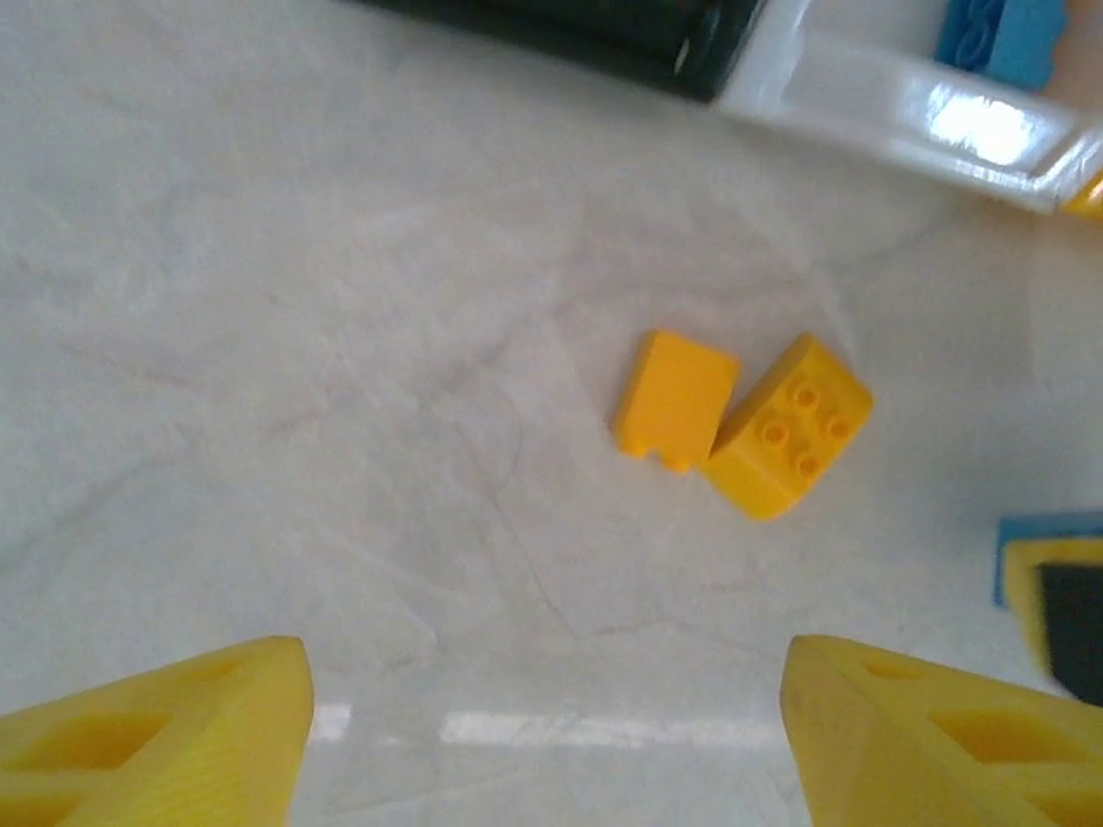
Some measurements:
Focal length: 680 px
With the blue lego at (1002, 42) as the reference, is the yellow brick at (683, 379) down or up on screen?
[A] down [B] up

A

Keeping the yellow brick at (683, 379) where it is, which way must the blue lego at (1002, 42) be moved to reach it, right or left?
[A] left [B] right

A

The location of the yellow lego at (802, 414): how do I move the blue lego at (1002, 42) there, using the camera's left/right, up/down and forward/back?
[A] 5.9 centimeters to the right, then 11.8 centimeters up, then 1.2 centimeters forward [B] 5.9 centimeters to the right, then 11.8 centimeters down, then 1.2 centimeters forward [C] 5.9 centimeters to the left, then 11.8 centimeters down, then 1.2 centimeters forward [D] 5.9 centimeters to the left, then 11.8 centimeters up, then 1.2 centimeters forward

C

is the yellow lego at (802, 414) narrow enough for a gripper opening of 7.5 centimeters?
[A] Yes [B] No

A

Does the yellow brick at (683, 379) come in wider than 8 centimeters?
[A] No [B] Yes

A

